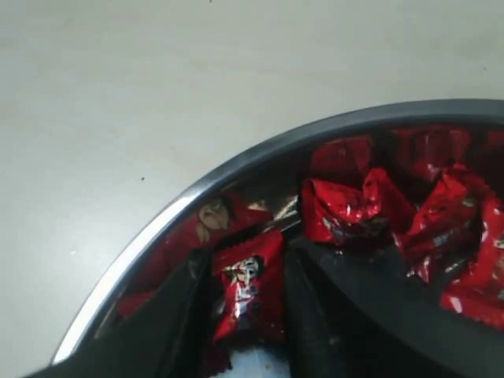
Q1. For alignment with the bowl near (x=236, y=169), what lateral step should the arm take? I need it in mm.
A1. 4 mm left

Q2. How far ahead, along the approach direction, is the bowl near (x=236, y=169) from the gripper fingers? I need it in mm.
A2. roughly 27 mm

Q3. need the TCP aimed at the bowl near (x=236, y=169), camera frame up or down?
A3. up

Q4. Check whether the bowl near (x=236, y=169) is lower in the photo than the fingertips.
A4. no

